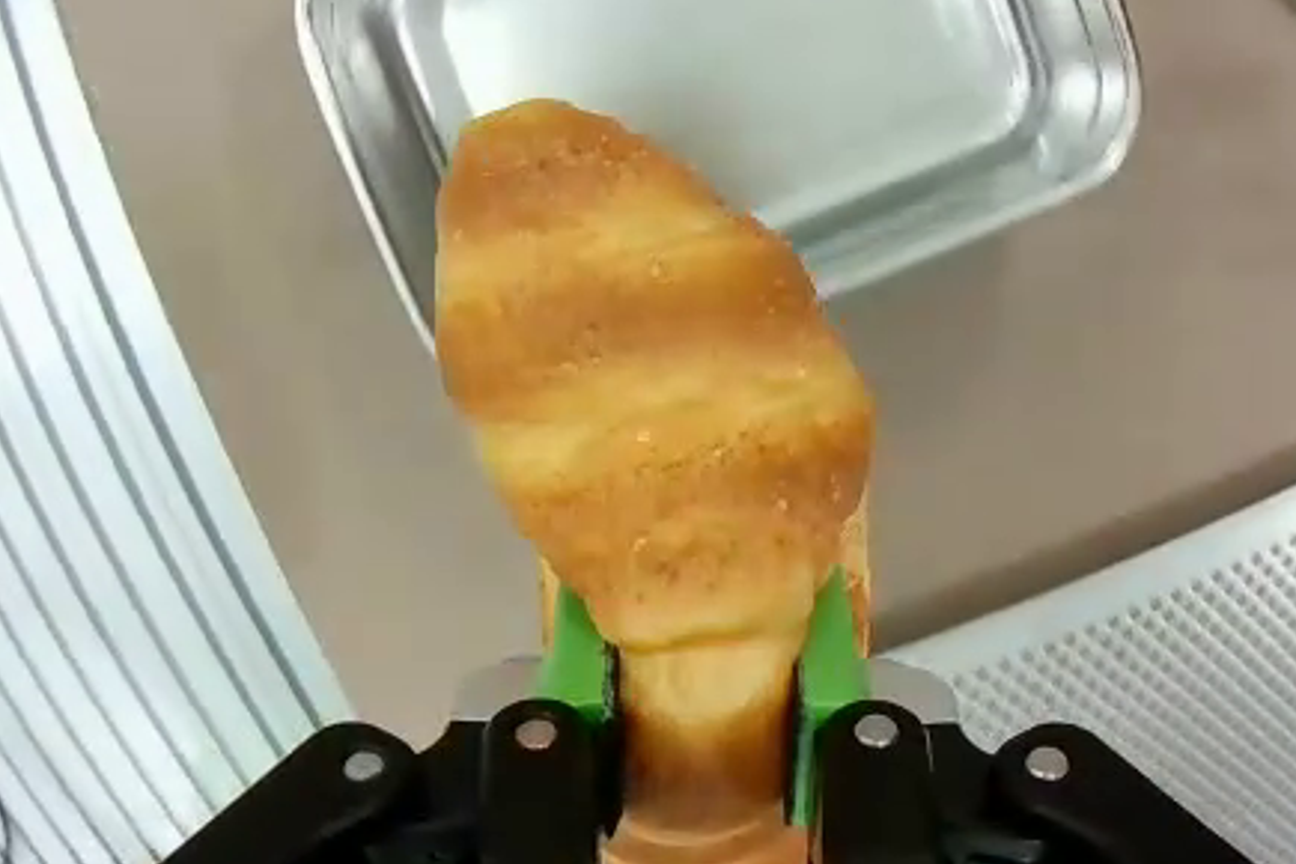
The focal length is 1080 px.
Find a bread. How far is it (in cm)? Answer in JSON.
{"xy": [648, 367], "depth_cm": 11.5}
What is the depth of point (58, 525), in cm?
45.8
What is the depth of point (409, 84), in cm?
27.9
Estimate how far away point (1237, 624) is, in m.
0.340
